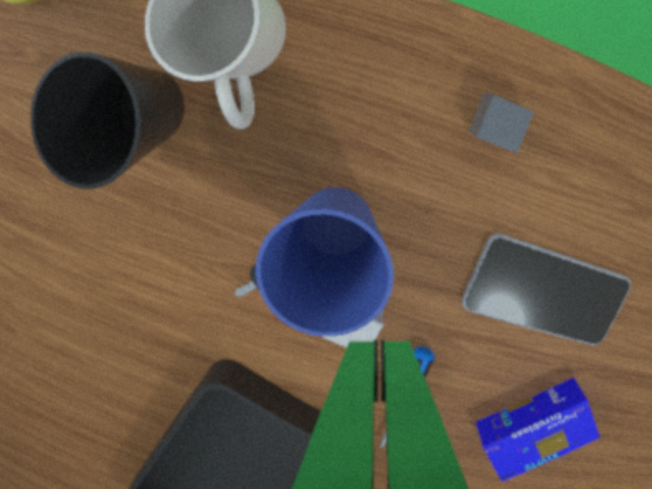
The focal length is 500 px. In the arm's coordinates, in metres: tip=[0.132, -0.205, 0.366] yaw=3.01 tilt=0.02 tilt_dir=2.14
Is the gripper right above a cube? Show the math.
Cube: at (500, 123)
Where the gripper would land: (375, 173)
Gap right in the image ≈ 0.092 m
Gap up in the image ≈ 0.044 m
Image right, in the arm's axes = (cos(yaw), sin(yaw)) = (cos(3.01), sin(3.01)) = (-0.991, 0.131)
Image up, in the arm's axes = (-sin(yaw), cos(yaw)) = (-0.131, -0.991)
Move = gap right × image right + gap up × image up = 0.092 × (-0.991, 0.131) + 0.044 × (-0.131, -0.991) = (-0.097, -0.032) m
New position = tip + move = (0.132, -0.205) + (-0.097, -0.032) = (0.035, -0.237) m
Distance to move = √((-0.097)² + (-0.032)²) = 0.102 m
Lined up (within 0.02 m)? 0.102 ≥ 0.02, so no
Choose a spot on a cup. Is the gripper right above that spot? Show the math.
Cup: at (326, 265)
Where the gripper would land: (375, 173)
Gap right in the image ≈ -0.039 m
Gap up in the image ≈ -0.070 m
Image right, in the arm's axes = (cos(yaw), sin(yaw)) = (cos(3.01), sin(3.01)) = (-0.991, 0.131)
Image up, in the arm's axes = (-sin(yaw), cos(yaw)) = (-0.131, -0.991)
Move = gap right × image right + gap up × image up = -0.039 × (-0.991, 0.131) + (-0.070) × (-0.131, -0.991) = (0.048, 0.064) m
New position = tip + move = (0.132, -0.205) + (0.048, 0.064) = (0.180, -0.141) m
Distance to move = √(0.048² + 0.064²) = 0.080 m
Lined up (within 0.02 m)? 0.080 ≥ 0.02, so no
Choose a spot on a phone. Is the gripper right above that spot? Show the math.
Phone: at (545, 289)
Where the gripper would land: (375, 173)
Gap right in the image ≈ 0.149 m
Gap up in the image ≈ -0.103 m
Image right, in the arm's axes = (cos(yaw), sin(yaw)) = (cos(3.01), sin(3.01)) = (-0.991, 0.131)
Image up, in the arm's axes = (-sin(yaw), cos(yaw)) = (-0.131, -0.991)
Move = gap right × image right + gap up × image up = 0.149 × (-0.991, 0.131) + (-0.103) × (-0.131, -0.991) = (-0.134, 0.122) m
New position = tip + move = (0.132, -0.205) + (-0.134, 0.122) = (-0.002, -0.083) m
Distance to move = √((-0.134)² + 0.122²) = 0.181 m
Lined up (within 0.02 m)? 0.181 ≥ 0.02, so no
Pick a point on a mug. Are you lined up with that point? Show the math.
Mug: at (215, 30)
Where the gripper would land: (375, 173)
Gap right in the image ≈ -0.126 m
Gap up in the image ≈ 0.116 m
Image right, in the arm's axes = (cos(yaw), sin(yaw)) = (cos(3.01), sin(3.01)) = (-0.991, 0.131)
Image up, in the arm's axes = (-sin(yaw), cos(yaw)) = (-0.131, -0.991)
Move = gap right × image right + gap up × image up = -0.126 × (-0.991, 0.131) + 0.116 × (-0.131, -0.991) = (0.110, -0.131) m
New position = tip + move = (0.132, -0.205) + (0.110, -0.131) = (0.242, -0.336) m
Distance to move = √(0.110² + (-0.131)²) = 0.171 m
Lined up (within 0.02 m)? 0.171 ≥ 0.02, so no
